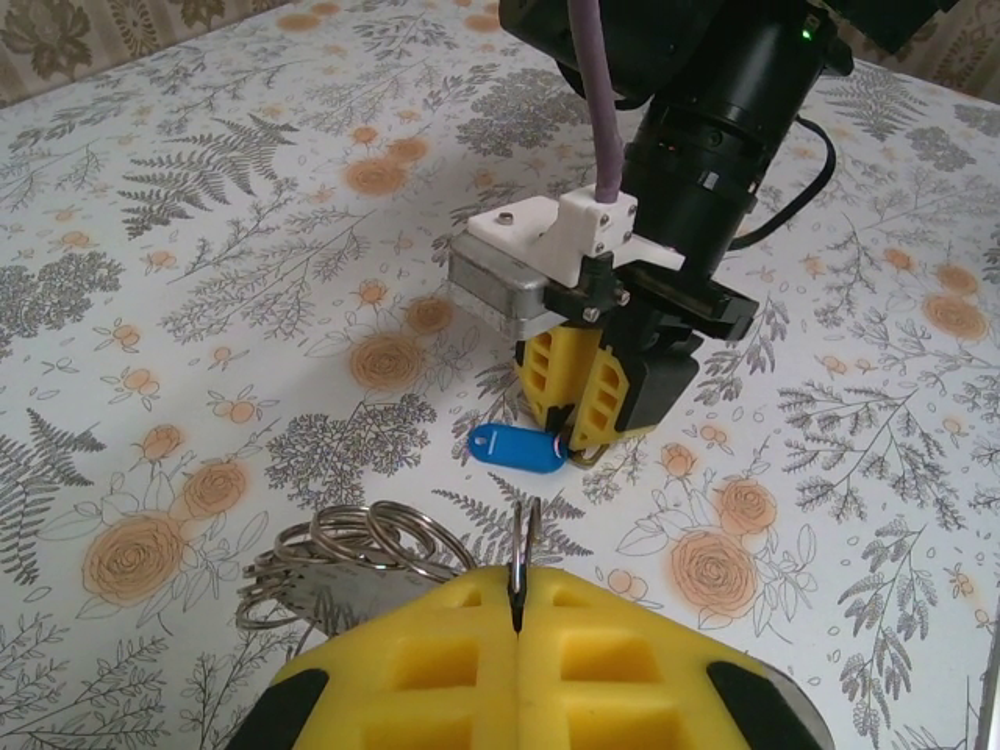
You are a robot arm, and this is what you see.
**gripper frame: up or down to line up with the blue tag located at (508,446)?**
Down

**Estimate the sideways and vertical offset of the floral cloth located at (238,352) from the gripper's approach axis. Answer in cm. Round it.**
15 centimetres to the left / 6 centimetres down

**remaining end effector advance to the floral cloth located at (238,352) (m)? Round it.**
~0.23 metres

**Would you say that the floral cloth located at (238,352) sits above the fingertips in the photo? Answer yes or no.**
Yes

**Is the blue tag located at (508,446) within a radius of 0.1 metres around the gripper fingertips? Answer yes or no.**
No

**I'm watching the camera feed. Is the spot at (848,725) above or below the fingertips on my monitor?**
Below

